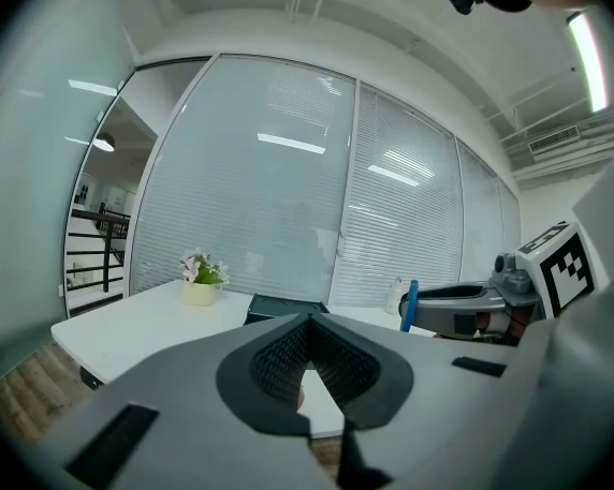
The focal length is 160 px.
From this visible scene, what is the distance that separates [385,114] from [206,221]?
4.708 feet

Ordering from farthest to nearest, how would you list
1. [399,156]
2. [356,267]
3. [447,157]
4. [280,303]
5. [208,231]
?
[447,157] → [399,156] → [356,267] → [208,231] → [280,303]

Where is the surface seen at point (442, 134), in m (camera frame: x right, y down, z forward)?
(1.309, -1.059, 1.062)

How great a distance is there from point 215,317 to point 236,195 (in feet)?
1.86

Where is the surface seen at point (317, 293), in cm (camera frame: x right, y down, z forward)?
(5.2, 25.4, 83.1)

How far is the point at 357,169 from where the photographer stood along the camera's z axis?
88.0 cm

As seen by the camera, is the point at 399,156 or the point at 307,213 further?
the point at 399,156

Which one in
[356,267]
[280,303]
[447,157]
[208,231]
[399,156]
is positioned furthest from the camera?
[447,157]

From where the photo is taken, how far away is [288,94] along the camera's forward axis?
800mm

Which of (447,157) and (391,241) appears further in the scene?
(447,157)

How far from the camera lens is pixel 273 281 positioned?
79.4 cm

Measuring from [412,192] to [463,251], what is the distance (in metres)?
0.73

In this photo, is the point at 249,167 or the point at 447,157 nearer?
the point at 249,167

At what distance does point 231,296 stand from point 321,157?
2.803ft

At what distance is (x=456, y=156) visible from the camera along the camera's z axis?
3.560 feet

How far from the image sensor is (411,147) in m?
0.97

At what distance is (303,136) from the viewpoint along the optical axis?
81.7 cm

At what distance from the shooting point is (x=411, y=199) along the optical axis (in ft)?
3.11

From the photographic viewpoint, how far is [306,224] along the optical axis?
82.0 cm

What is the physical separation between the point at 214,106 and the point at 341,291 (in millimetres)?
1335

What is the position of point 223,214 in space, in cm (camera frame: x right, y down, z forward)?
(-41.3, -14.5, 74.9)

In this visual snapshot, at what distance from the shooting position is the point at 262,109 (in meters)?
0.77

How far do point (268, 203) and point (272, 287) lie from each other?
42.4 cm
